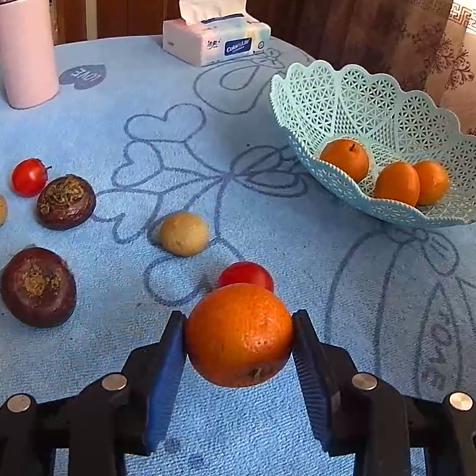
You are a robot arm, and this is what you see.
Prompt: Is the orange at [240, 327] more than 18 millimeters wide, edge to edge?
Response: Yes

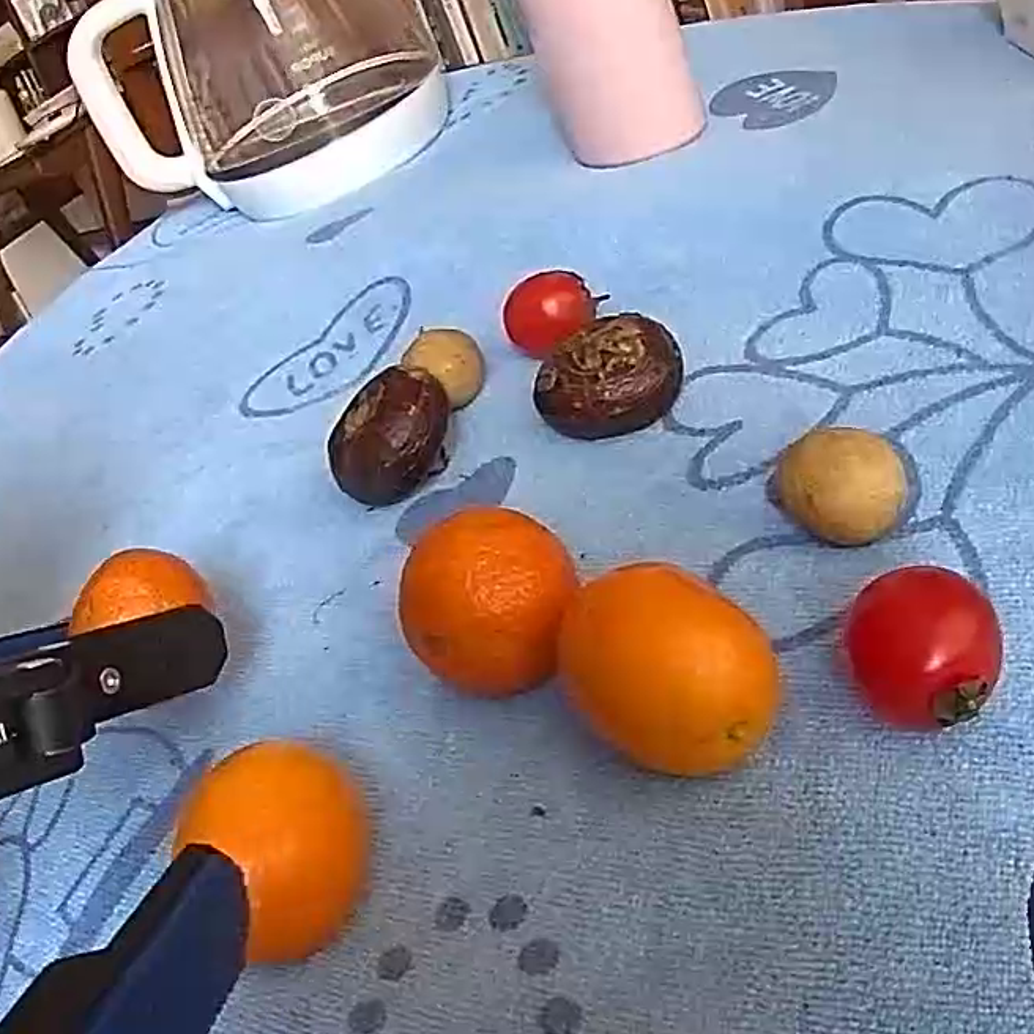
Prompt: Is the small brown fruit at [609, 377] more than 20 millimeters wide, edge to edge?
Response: Yes

